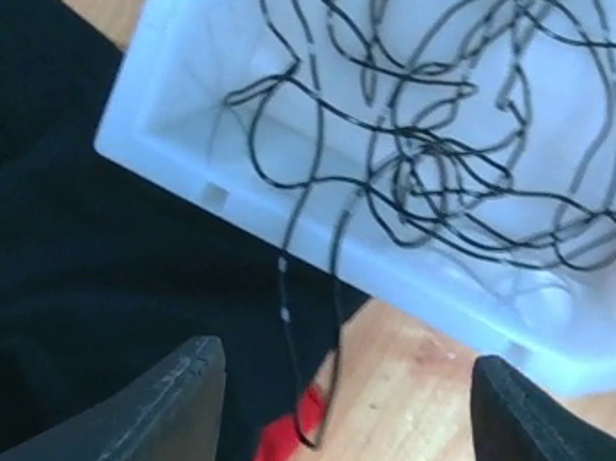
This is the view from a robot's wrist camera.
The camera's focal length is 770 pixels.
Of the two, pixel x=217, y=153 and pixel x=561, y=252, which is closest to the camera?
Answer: Pixel x=217, y=153
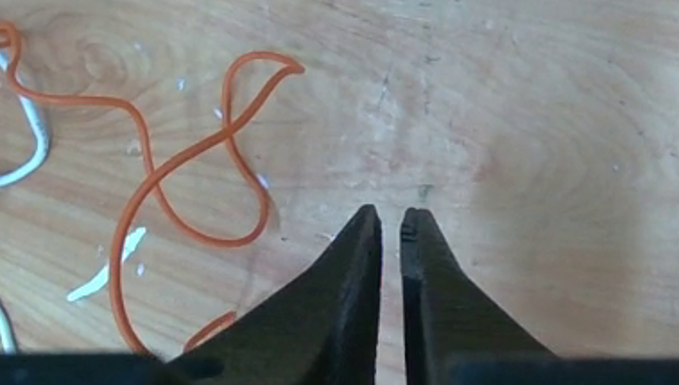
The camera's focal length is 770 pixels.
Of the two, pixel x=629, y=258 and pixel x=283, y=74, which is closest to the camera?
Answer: Pixel x=629, y=258
